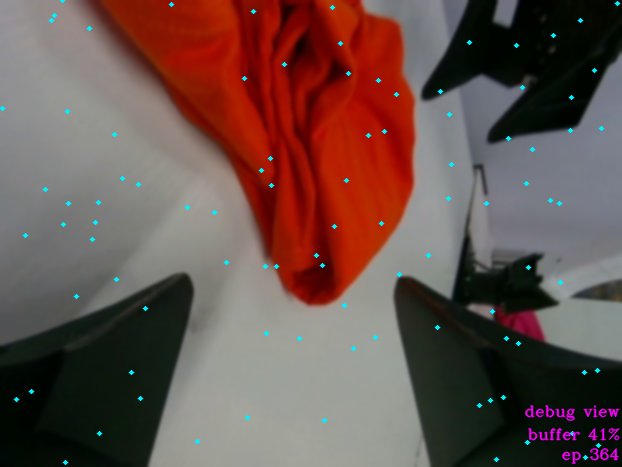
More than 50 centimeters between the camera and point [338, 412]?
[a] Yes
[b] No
b
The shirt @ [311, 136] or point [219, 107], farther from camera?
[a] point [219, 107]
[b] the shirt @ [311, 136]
b
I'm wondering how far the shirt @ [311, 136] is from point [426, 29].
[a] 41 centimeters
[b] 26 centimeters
a
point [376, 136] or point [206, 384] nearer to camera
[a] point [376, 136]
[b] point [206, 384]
b
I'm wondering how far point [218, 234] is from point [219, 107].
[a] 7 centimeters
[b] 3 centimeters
a
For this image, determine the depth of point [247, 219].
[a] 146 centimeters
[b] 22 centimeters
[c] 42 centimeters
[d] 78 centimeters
b
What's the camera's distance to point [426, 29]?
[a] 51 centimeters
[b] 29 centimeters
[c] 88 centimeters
a
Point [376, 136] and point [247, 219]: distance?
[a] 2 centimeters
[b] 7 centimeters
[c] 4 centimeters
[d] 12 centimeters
d
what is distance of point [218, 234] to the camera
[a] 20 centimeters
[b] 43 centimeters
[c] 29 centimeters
a
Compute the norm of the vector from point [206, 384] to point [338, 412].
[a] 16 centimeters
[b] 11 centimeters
a
